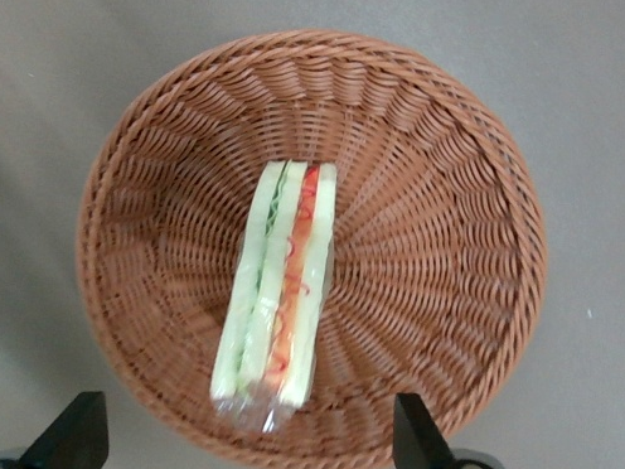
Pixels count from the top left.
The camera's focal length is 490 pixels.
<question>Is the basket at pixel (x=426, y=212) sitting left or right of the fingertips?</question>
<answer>Right, as far as I can tell.</answer>
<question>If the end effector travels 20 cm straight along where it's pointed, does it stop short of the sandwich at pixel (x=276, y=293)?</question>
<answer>No</answer>
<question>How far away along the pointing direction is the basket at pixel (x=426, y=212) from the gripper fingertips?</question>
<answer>17.5 cm more.</answer>
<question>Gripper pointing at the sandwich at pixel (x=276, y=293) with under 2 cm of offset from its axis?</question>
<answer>Yes</answer>
